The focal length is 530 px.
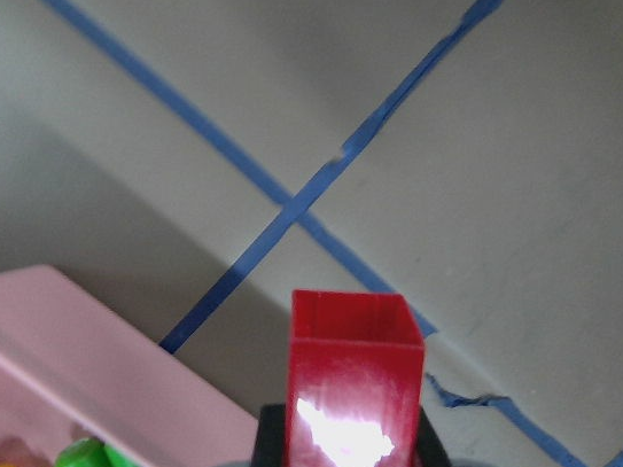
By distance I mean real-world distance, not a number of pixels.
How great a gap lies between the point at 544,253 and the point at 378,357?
203 millimetres

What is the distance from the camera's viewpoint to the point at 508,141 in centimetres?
28.3

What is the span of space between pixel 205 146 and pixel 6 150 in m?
0.11

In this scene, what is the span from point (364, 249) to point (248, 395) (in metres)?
0.11

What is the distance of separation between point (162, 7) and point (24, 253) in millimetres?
155

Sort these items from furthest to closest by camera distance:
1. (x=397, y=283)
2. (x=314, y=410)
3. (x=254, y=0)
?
(x=397, y=283) → (x=254, y=0) → (x=314, y=410)

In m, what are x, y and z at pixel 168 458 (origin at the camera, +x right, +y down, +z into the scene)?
(-0.060, 0.095, 0.221)

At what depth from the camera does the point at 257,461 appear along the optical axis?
0.12 meters

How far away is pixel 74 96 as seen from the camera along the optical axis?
0.28 metres

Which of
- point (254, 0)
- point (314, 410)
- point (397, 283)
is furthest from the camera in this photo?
point (397, 283)

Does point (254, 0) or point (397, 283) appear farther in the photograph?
point (397, 283)

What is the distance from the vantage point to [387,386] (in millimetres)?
124

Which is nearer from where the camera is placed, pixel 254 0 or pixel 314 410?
pixel 314 410

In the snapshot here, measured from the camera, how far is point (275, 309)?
0.987ft

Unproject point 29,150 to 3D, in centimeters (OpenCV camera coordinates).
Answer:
(-15.5, -4.5, 29.0)

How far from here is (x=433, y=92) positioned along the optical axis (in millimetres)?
280

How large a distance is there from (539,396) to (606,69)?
180mm

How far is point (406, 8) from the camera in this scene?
274mm

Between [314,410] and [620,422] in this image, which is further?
[620,422]

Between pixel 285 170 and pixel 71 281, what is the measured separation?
135 mm

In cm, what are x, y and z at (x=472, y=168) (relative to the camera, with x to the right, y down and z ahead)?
(8.5, -3.5, 28.6)

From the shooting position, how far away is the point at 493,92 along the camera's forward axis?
28.0 centimetres

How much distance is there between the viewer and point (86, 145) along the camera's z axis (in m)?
0.29
